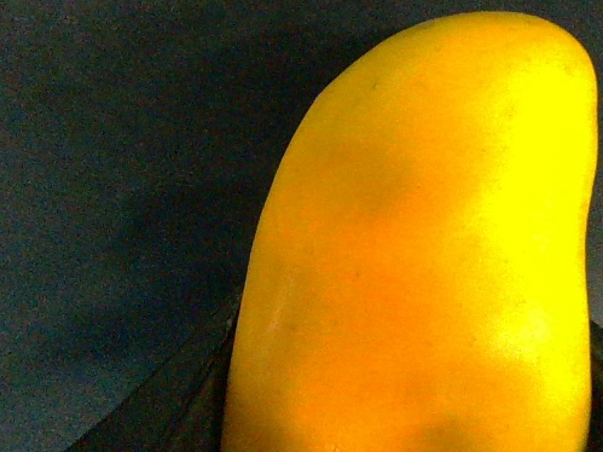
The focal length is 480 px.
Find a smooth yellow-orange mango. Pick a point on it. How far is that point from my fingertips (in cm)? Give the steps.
Where the fingertips would meet: at (376, 301), depth ~ 10.0 cm
Smooth yellow-orange mango: at (412, 341), depth ~ 6.4 cm
Forward = object depth - fingertip depth = 6.4 - 10.0 = -3.6 cm
Right of the fingertips ~ 0.2 cm
Down from the fingertips ~ -0.3 cm
Total distance = sqrt(forward**2 + right**2 + down**2) = sqrt((-3.6)**2 + 0.2**2 + (-0.3)**2) = 3.6 cm
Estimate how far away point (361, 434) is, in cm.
6.3
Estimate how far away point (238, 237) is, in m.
0.13
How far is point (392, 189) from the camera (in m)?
0.07
